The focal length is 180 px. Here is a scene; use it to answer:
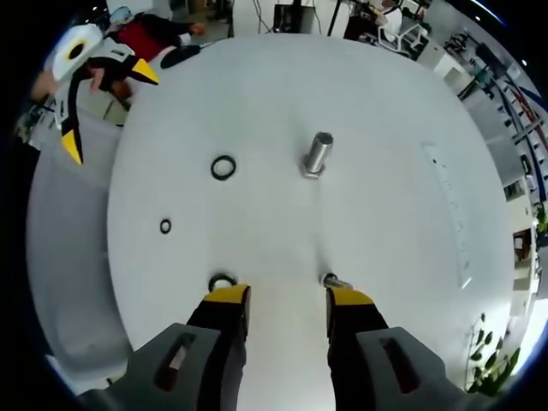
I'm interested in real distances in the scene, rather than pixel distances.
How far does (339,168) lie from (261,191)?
104mm

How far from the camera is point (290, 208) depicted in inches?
8.07

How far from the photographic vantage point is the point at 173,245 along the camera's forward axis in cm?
18.5

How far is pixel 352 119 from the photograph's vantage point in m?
0.25

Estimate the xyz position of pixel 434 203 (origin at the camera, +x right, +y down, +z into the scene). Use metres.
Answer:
(0.257, -0.010, 0.223)

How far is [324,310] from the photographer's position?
0.580 ft

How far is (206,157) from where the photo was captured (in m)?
0.22

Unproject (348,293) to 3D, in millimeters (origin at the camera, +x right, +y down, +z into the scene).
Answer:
(38, 47, 88)

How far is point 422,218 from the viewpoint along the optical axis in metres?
0.21

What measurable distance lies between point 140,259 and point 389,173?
1.184 ft

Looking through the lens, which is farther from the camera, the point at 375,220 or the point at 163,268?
the point at 375,220

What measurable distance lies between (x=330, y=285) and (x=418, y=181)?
0.22 metres

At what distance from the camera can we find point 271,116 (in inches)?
9.43

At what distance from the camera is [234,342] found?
0.06 m

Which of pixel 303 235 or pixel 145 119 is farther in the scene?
pixel 145 119

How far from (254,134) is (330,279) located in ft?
0.67

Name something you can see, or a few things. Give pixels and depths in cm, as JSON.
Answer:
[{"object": "large upright bolt", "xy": [317, 155], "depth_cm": 17.4}, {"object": "dark large washer", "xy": [223, 167], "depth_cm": 21.3}, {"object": "silver washer", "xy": [221, 280], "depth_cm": 17.9}, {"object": "small washer", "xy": [164, 225], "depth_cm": 19.0}, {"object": "thin small bolt", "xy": [333, 280], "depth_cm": 17.1}]

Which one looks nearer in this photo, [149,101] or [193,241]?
[193,241]
